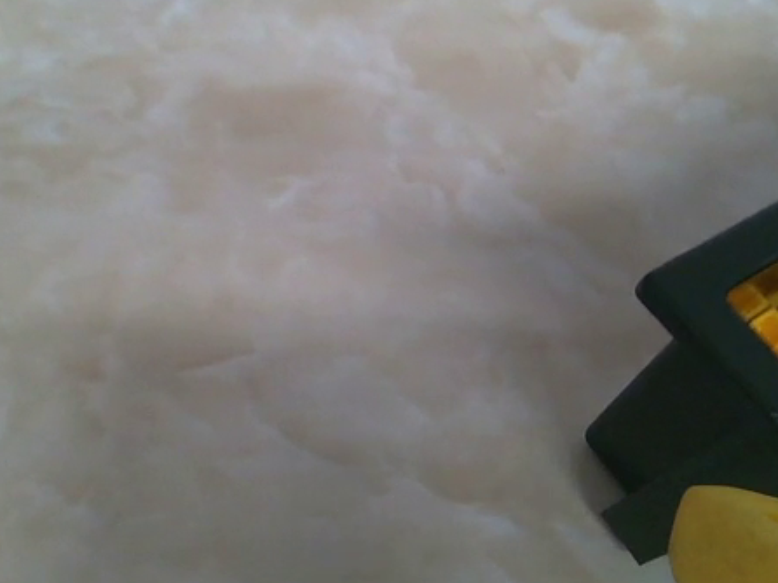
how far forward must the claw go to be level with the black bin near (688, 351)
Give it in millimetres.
32 millimetres.
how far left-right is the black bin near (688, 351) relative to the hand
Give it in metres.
Right: 0.06 metres.
